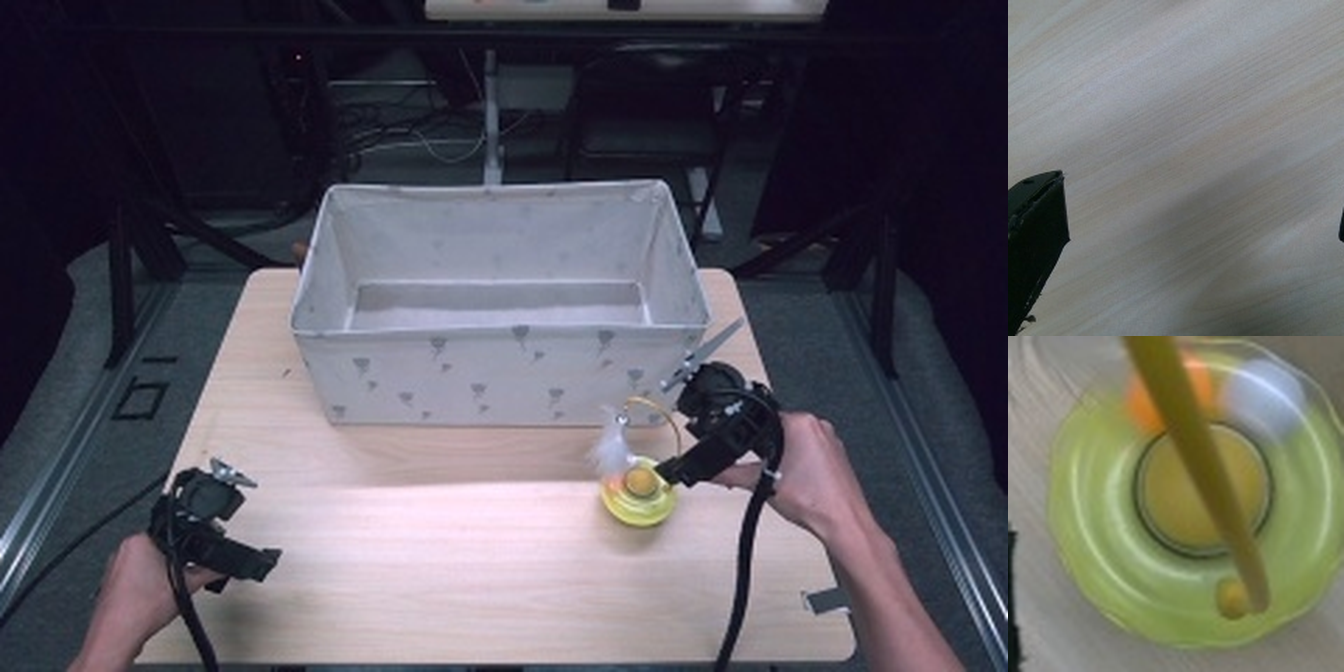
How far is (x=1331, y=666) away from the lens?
0.25 meters

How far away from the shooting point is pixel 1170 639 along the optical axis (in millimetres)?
207

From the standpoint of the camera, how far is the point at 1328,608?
0.25 m

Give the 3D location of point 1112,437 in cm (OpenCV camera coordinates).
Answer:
(-1.6, -1.7, 19.5)

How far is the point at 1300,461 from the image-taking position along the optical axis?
7.80 inches

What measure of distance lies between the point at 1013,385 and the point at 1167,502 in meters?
0.09

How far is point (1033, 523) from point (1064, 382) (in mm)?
48

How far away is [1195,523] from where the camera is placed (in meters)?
0.20

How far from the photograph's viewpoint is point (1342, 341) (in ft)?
0.85

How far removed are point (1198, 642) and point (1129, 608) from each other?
23 millimetres

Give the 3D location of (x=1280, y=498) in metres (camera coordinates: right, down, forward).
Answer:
(0.028, -0.001, 0.198)

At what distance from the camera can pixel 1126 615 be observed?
7.99 inches

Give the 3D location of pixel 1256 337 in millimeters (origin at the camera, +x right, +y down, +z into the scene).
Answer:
(28, -57, 258)

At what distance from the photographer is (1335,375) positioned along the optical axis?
0.842 feet

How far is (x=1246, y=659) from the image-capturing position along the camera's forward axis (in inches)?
9.75
